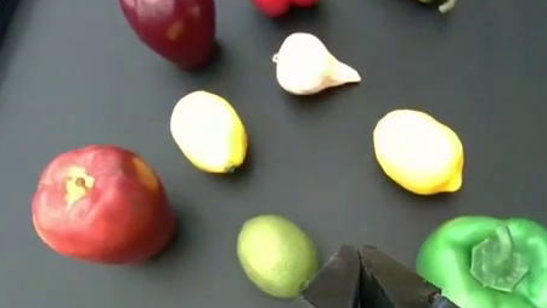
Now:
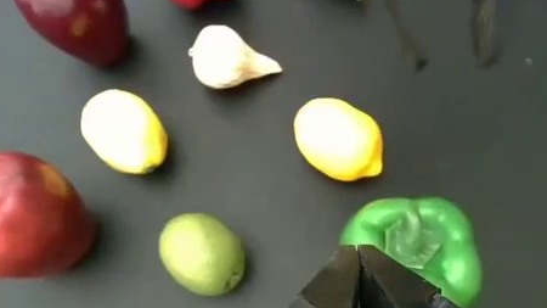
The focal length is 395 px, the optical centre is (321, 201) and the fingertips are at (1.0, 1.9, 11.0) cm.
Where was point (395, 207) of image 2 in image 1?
[482, 226]
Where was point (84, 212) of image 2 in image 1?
[168, 206]
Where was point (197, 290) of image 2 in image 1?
[271, 291]
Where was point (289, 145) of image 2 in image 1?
[367, 155]
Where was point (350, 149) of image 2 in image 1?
[430, 162]
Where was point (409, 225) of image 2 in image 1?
[500, 245]
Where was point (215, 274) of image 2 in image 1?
[289, 277]
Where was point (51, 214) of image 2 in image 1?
[142, 206]
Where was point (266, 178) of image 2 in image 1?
[341, 186]
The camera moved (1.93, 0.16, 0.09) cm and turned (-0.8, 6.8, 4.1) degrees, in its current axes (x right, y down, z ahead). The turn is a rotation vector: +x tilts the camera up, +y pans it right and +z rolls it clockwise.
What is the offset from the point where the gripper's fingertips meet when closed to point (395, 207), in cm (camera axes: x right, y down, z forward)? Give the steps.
Same point in image 1: (482, 226)
Lens distortion: small
With the camera's turn undone = (482, 226) rotated by (0.8, -6.8, -4.1) degrees = (431, 210)
Disparity in x = 431 − 395 = 36 px
Pixels from centre = 431 − 321 = 110 px
Depth = (focal length × move right − pixels from centre × move ahead) / disparity = (395 × 1.93 − 110 × 0.09) / 36 = (762.35 − 9.9) / 36 = 752.45 / 36 = 20.9 cm
Right of the camera = (x − centre x) × depth / focal length = (395 − 321) × 20.9 / 395 = 3.9 cm
Down from the camera = (y − centre y) × depth / focal length = (207 − 201) × 20.9 / 395 = 0.3 cm
Offset = (right, down, depth) − fingertips = (3.9, 0.3, 20.9) − (1.0, 1.9, 11.0) = (2.9, -1.6, 9.9) cm
Between the fingers? no
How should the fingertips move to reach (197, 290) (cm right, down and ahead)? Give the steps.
Same point in image 1: (271, 291)
Lens distortion: small
With the camera's turn undone = (271, 291) rotated by (0.8, -6.8, -4.1) degrees = (229, 292)
Disparity in x = 229 − 197 = 32 px
Pixels from centre = 229 − 321 = -92 px
Depth = (focal length × move right − pixels from centre × move ahead) / disparity = (395 × 1.93 − (-92) × 0.09) / 32 = (762.35 − (-8.28)) / 32 = 770.63 / 32 = 24.1 cm
Right of the camera = (x − centre x) × depth / focal length = (197 − 321) × 24.1 / 395 = -7.6 cm
Down from the camera = (y − centre y) × depth / focal length = (290 − 201) × 24.1 / 395 = 5.4 cm
Offset = (right, down, depth) − fingertips = (-7.6, 5.4, 24.1) − (1.0, 1.9, 11.0) = (-8.6, 3.5, 13.1) cm
Between the fingers? no
